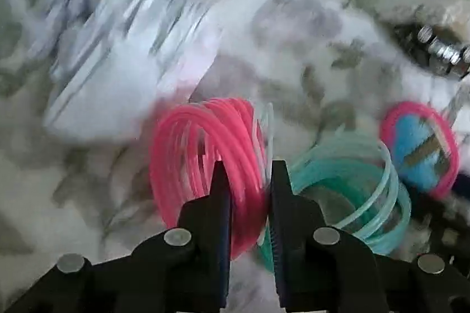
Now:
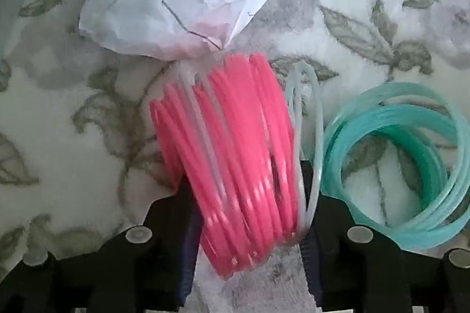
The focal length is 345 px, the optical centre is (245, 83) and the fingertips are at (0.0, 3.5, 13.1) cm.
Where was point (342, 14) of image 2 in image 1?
[274, 84]
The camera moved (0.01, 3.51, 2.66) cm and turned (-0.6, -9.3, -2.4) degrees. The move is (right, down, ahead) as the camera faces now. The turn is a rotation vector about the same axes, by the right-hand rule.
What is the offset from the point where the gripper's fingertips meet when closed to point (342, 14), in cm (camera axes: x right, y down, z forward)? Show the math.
In image 1: (274, 84)
Lens distortion: small
With the camera's turn undone = (274, 84) rotated by (0.6, 9.3, 2.4) degrees = (332, 83)
Shift in y = 83 - 14 = 69 px
Pixels from centre = 83 - 83 = 0 px
Depth = (focal length * move down - pixels from centre * move ahead) / shift = (345 * 3.51 - 0 * 2.66) / 69 = (1210.95 - 0) / 69 = 1210.95 / 69 = 17.6 cm
Right of the camera: about 5.1 cm
Down from the camera: about -3.6 cm
From the fingertips = (right, down, depth) - fingertips = (5.1, -3.6, 17.6) - (0.0, 3.5, 13.1) = (5.1, -7.1, 4.5) cm
If I closed now, would that point be between the fingertips? no
